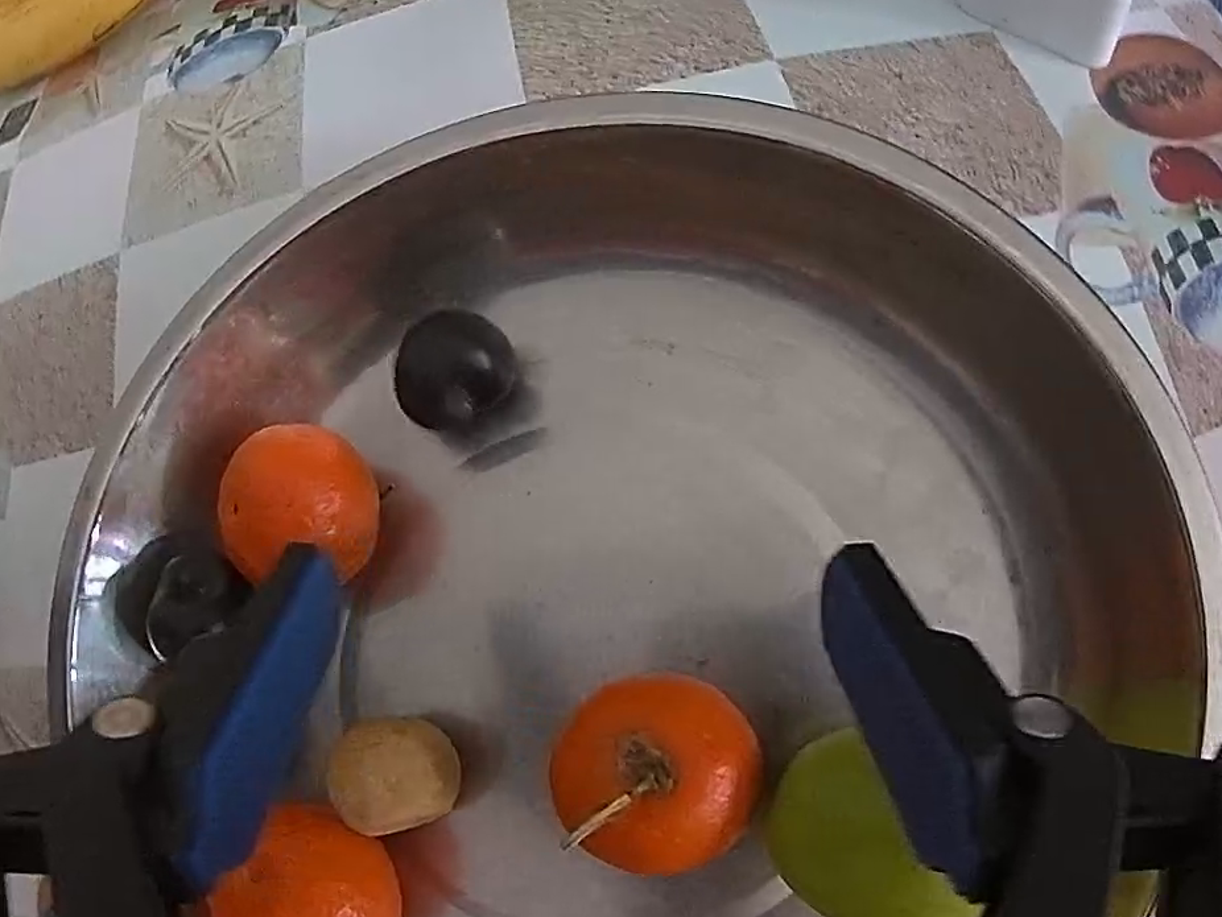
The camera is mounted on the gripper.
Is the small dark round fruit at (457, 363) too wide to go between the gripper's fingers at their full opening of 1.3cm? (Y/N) Y.
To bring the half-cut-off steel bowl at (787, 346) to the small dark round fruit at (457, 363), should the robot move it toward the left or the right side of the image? left
